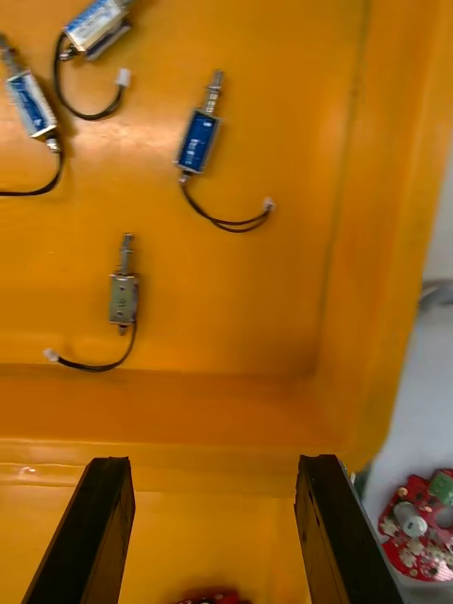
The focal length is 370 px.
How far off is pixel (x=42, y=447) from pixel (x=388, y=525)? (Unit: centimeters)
approx. 24.3 centimeters
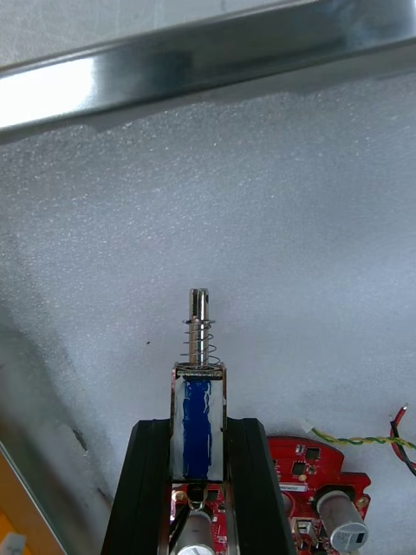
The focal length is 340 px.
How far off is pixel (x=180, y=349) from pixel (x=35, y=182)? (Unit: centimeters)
approx. 7.2 centimeters
